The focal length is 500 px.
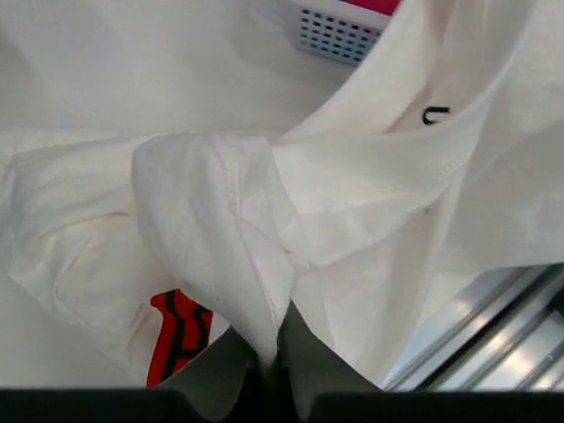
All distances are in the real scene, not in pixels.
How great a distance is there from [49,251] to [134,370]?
0.121 meters

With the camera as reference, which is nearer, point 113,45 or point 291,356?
point 291,356

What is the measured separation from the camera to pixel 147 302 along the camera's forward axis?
39.5cm

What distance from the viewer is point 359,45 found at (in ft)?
1.459

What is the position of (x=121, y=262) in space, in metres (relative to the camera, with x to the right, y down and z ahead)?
(-0.130, 0.042, 0.404)

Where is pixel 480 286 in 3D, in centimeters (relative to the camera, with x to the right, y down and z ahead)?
(16.9, 6.4, 42.5)

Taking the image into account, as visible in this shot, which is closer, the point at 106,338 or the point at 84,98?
the point at 106,338

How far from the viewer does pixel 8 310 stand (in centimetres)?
38.5

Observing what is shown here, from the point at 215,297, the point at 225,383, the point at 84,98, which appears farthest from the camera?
the point at 84,98

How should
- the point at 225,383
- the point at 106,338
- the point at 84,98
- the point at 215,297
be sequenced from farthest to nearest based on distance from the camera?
the point at 84,98
the point at 106,338
the point at 215,297
the point at 225,383

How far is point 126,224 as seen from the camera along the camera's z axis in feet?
1.357

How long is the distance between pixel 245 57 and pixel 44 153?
0.664 ft

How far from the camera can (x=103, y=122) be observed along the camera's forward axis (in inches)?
17.66

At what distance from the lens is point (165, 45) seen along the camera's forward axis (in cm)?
48.2

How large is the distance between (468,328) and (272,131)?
23.9 centimetres

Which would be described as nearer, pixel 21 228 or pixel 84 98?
pixel 21 228

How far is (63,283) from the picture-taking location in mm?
395

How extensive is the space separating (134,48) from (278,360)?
0.448m

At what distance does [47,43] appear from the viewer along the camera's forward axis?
473 millimetres

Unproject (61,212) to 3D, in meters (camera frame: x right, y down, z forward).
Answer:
(-0.184, 0.001, 0.415)

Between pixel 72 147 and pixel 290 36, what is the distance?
0.223 m

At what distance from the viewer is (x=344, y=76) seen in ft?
1.596

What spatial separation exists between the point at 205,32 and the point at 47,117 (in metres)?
0.167
